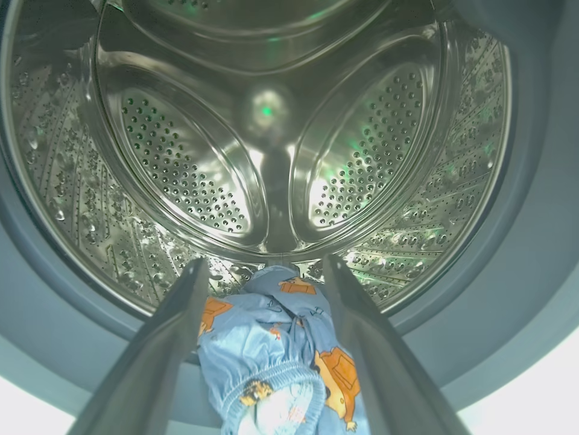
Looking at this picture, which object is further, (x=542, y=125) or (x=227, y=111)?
(x=227, y=111)

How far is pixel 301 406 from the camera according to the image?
0.17 metres

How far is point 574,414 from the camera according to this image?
0.18 meters

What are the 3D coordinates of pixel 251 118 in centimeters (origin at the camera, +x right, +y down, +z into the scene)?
(-5.4, -13.9, 43.1)

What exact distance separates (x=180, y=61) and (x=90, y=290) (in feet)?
1.06

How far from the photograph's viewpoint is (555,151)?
5.62 inches

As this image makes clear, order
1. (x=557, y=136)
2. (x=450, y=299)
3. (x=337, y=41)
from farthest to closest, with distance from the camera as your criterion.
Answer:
(x=337, y=41), (x=450, y=299), (x=557, y=136)

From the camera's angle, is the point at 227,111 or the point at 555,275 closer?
the point at 555,275

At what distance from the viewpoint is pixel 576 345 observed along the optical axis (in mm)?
167

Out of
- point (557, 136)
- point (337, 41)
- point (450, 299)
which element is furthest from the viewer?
point (337, 41)

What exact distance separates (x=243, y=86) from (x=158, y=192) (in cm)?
21.3

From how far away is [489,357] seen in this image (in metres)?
0.16

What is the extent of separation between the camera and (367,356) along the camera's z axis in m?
0.07

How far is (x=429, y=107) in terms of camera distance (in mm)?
429

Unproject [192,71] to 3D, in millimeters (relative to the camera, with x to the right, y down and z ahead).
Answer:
(-131, -195, 403)

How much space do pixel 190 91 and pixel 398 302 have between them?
37.4cm

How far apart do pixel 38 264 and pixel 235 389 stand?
0.472ft

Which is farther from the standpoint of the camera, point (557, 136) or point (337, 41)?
point (337, 41)

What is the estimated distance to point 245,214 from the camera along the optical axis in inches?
19.73

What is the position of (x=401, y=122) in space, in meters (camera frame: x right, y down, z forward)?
(0.164, -0.138, 0.455)

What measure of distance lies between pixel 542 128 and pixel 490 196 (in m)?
0.05

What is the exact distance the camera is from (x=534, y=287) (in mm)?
150

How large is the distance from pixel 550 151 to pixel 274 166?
35.2 centimetres
